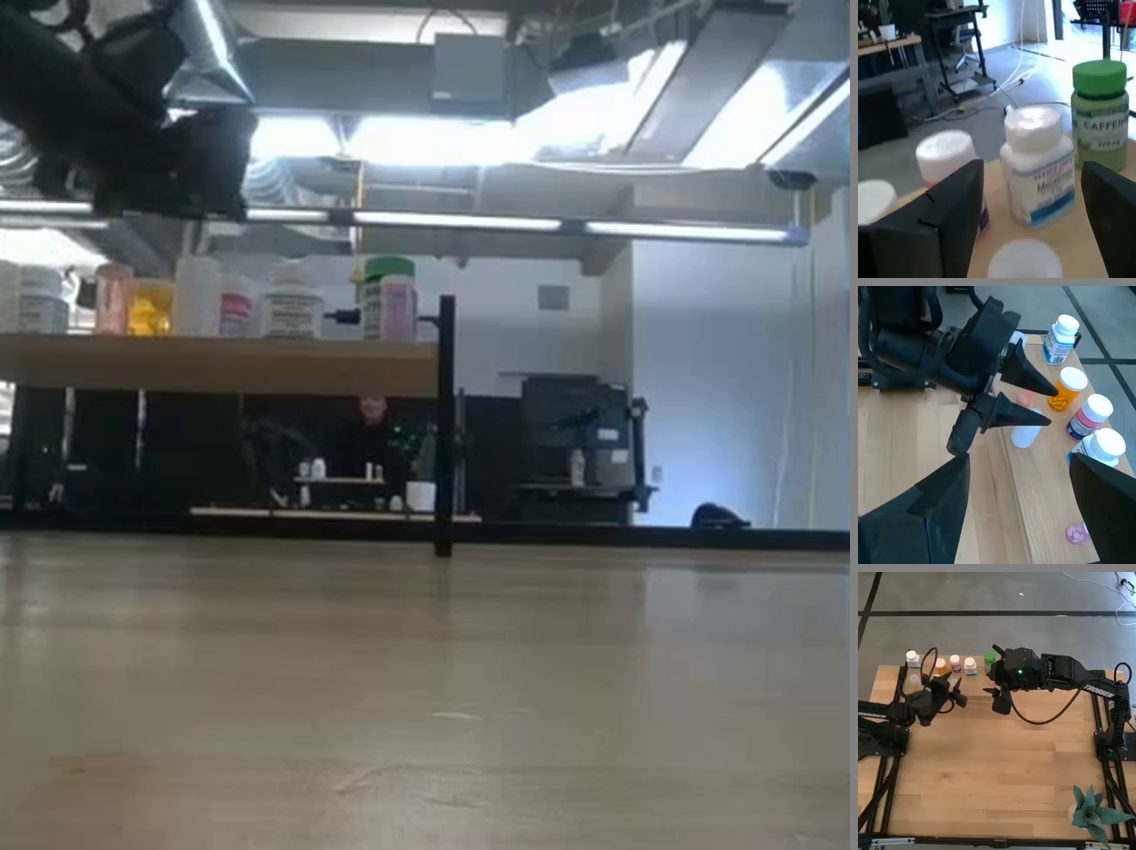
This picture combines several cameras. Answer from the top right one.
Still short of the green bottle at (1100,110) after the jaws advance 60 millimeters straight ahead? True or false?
True.
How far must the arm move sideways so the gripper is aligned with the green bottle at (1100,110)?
It comes to 65 millimeters right.
